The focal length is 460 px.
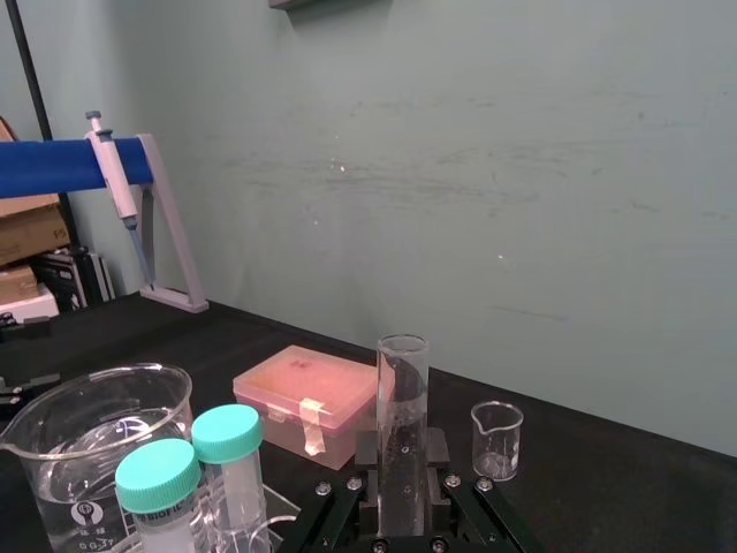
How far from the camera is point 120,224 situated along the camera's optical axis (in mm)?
1500

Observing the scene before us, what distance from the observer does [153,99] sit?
1.173 metres

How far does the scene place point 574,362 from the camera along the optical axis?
28.13 inches

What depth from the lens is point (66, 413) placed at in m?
0.276

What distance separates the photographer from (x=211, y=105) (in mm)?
1048

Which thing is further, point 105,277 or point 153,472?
point 105,277

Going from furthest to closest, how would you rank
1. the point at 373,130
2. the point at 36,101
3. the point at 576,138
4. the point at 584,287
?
1. the point at 36,101
2. the point at 373,130
3. the point at 584,287
4. the point at 576,138

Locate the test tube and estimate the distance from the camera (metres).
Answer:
(402, 398), 0.152 metres

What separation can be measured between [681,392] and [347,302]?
60.8 cm

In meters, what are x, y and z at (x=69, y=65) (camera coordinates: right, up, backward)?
(-0.934, 0.674, -1.383)

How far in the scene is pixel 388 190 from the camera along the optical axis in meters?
0.827

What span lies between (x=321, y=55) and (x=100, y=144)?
1.380ft

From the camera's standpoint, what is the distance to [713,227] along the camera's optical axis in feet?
1.828

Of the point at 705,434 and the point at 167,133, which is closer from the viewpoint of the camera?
the point at 705,434

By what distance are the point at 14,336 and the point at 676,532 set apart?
0.529m

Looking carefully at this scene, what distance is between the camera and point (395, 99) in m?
0.766

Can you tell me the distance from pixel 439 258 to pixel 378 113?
0.907ft

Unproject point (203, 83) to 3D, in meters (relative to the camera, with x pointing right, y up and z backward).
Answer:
(-0.392, 0.463, -1.041)
